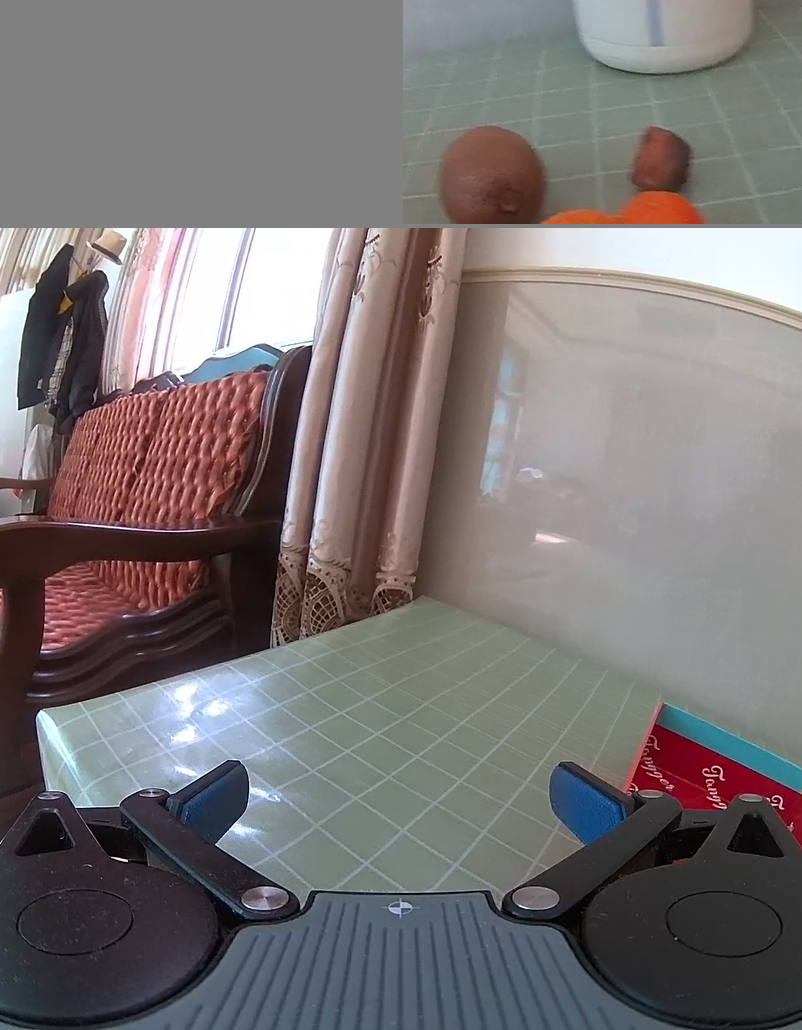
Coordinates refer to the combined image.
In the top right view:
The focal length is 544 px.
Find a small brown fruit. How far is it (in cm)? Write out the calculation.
Position in the image: (661, 159)
Edge pixels: (634, 155), (689, 169)
Size in pixels = sqrt((689 - 634)^2 + (169 - 155)^2) = 57 px
Physical size ≈ 2.5 cm
Depth = focal length * physical size / size in pixels = 544 * 2.5 / 57 = 23.9 cm
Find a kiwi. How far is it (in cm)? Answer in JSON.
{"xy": [492, 180], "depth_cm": 22.2}
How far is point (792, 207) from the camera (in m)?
0.232
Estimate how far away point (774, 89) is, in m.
0.319
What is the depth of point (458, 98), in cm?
37.0
